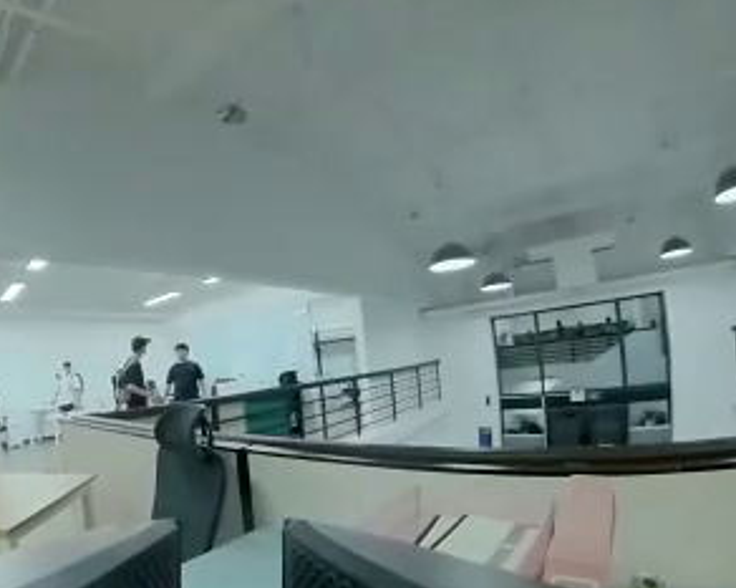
Camera-to-point at <202, 235> range?
=> About 3.06 metres
Camera-to-point at <296, 140> range?
=> About 3.63 metres
Camera-to-point at <132, 23> range?
=> About 1.93 metres
Camera-to-point at <172, 29> range?
=> About 2.09 metres
Camera-to-point at <11, 129> range?
=> About 1.72 metres
Camera-to-point at <265, 69> range?
=> About 2.73 metres
